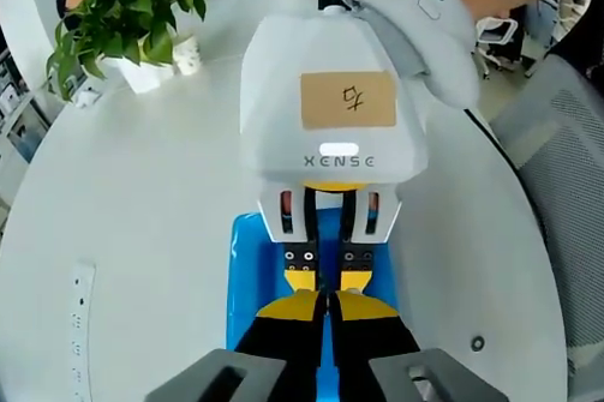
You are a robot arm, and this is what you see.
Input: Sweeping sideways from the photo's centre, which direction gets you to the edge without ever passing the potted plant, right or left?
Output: right
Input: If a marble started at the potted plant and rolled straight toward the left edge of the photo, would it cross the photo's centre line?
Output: no
